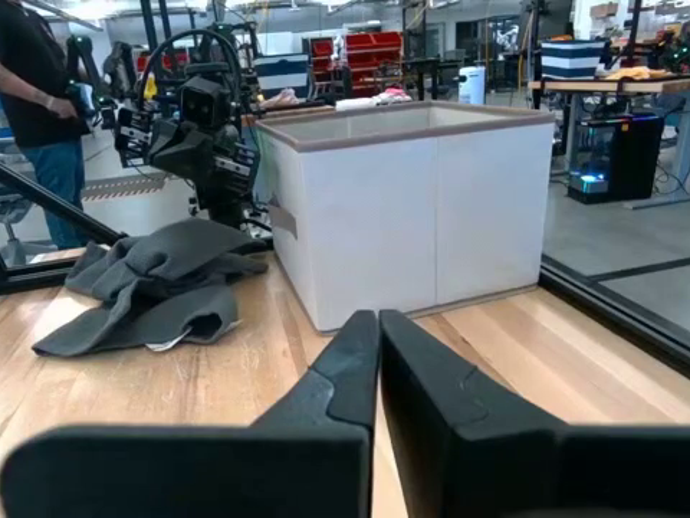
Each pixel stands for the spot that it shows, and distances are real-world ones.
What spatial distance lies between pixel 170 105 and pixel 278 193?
17.9 centimetres

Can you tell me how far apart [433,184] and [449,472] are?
0.41m

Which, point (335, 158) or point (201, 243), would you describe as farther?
point (201, 243)

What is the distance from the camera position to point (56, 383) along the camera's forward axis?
0.46m

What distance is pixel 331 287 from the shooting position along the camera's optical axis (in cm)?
46.3

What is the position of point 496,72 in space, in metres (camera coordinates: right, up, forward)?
(1.503, 1.848, 4.650)

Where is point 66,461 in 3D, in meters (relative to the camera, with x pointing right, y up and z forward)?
(-0.020, -0.015, 0.033)

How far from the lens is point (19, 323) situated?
59.1 centimetres

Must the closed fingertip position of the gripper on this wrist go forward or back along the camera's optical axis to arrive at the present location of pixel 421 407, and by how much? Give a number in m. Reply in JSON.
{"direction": "back", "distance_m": 0.036}

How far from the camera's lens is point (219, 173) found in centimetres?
57.9

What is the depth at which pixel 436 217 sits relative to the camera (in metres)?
0.47

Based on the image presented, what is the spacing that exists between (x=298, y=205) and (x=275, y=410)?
0.41 metres

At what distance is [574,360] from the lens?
433mm

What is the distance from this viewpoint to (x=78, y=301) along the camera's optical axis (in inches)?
25.33

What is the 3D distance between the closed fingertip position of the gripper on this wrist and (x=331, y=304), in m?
0.36

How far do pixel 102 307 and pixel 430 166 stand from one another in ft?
1.41

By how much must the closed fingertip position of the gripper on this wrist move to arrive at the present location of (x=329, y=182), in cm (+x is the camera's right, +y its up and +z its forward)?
(-2.1, 8.8, 31.4)

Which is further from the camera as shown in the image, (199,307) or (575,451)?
(199,307)

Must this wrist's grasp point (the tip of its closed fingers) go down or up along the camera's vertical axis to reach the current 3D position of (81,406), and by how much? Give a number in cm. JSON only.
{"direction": "down", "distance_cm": 11.9}

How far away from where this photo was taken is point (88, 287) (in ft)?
2.11

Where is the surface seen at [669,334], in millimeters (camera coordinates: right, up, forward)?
(297, -69, 433)

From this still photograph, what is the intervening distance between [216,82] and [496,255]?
41.5 cm

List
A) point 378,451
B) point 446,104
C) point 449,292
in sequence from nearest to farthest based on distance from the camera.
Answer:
point 378,451
point 449,292
point 446,104

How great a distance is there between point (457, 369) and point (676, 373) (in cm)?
42.9

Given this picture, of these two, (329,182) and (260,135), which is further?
(260,135)

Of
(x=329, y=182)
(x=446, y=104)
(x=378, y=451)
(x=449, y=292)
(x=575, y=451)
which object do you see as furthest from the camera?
(x=446, y=104)

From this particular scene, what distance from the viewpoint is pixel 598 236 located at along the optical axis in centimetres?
277.7
